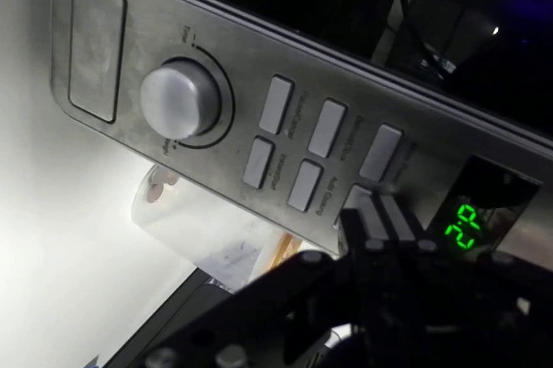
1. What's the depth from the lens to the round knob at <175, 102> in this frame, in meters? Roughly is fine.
0.19
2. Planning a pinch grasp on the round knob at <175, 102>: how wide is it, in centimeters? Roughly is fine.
3
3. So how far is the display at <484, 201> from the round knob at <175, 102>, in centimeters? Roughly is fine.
13
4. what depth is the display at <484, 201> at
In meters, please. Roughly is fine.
0.17
